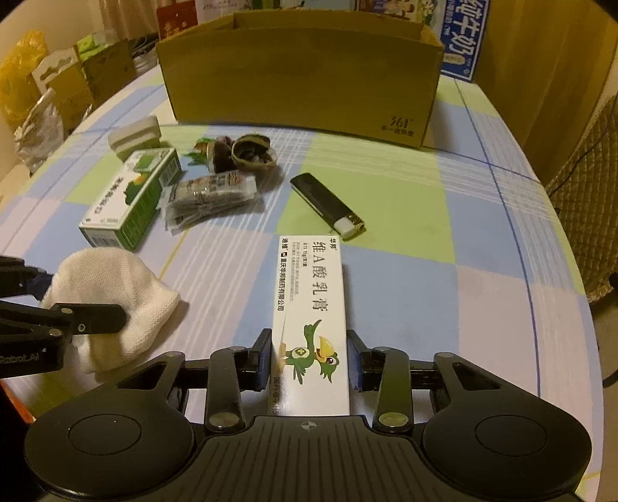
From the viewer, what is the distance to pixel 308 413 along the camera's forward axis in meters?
0.112

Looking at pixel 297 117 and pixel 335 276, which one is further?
pixel 297 117

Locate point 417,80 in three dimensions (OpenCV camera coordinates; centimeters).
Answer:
(10.9, -18.9, 23.4)

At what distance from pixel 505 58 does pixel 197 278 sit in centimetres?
83.6

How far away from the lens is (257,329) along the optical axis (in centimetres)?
18.4

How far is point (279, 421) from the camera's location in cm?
5.8

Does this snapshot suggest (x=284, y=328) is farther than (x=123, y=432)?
Yes

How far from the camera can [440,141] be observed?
12.68 inches

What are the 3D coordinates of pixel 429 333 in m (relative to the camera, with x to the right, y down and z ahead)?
(0.081, 0.046, 0.182)

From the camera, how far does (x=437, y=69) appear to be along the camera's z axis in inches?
8.54

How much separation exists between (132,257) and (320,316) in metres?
0.134

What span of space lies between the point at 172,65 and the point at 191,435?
395 millimetres

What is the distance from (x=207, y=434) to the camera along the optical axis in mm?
54

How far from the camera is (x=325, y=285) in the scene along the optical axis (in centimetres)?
14.9

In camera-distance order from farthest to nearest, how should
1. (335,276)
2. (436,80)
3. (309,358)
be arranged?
(436,80) > (335,276) > (309,358)

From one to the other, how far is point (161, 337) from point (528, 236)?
1.124 feet

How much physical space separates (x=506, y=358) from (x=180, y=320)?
0.236 metres

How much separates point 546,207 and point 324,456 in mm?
377

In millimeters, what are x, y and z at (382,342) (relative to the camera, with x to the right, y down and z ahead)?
(47, 49, 179)

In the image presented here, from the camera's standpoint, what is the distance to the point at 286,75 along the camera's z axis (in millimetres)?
266

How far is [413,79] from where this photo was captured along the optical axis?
23.5cm

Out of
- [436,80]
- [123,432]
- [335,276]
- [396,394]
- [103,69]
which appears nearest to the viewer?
[123,432]

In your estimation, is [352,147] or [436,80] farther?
[352,147]
